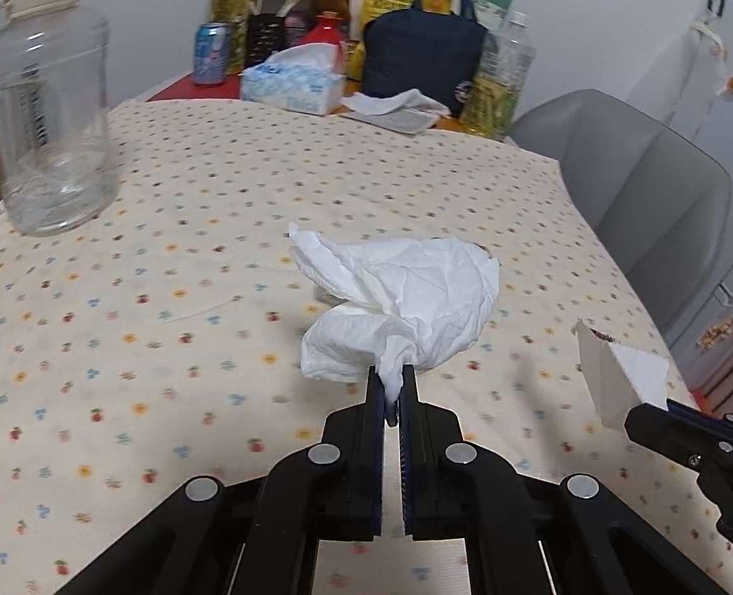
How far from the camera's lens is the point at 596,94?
62.5cm

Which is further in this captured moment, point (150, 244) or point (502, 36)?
point (502, 36)

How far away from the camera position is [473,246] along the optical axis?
0.514 ft

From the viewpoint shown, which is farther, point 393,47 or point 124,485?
point 393,47

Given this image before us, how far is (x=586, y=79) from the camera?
0.881 metres

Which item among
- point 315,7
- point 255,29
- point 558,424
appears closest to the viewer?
point 558,424

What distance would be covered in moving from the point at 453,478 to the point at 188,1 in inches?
43.90

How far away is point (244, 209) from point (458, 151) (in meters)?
0.333

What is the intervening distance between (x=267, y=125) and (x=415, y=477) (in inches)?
19.13

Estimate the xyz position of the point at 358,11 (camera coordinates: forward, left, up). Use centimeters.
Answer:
(73.2, 2.6, 65.4)

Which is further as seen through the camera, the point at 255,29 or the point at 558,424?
the point at 255,29

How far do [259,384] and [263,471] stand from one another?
0.051 m

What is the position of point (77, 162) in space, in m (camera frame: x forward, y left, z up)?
(0.244, 0.239, 0.106)

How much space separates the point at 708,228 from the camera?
17.34 inches

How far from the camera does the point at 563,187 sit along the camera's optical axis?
1.779 feet

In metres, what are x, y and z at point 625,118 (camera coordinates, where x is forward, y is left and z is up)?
(0.589, -0.503, 0.346)

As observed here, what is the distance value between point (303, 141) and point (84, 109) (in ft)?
0.888

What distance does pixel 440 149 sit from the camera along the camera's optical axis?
0.509 meters

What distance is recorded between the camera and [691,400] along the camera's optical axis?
248mm

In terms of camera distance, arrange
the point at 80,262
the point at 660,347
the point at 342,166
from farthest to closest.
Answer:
the point at 342,166
the point at 660,347
the point at 80,262

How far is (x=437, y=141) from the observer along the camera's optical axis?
52.1cm

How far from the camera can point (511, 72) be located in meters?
0.523

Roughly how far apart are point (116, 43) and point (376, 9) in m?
0.728
